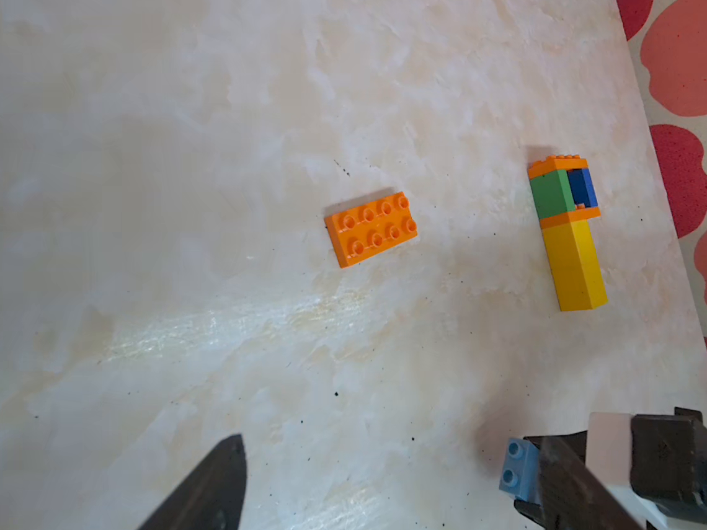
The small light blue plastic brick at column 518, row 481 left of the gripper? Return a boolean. False
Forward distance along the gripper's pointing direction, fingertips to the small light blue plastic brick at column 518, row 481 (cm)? 10.4 cm
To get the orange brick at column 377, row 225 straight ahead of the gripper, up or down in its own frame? Down
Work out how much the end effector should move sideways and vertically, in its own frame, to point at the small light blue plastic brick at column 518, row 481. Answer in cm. Right by 8.1 cm / down by 17.2 cm
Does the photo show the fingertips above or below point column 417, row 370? Below
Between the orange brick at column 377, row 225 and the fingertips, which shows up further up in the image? The orange brick at column 377, row 225
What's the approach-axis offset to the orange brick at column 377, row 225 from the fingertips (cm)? 18.3 cm
